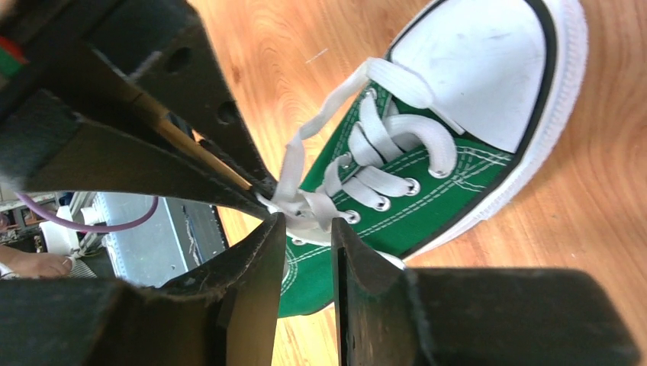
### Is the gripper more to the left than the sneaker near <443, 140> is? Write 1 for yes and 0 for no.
1

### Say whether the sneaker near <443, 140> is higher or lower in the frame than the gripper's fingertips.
higher

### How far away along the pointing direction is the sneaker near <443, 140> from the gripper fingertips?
about 20 millimetres

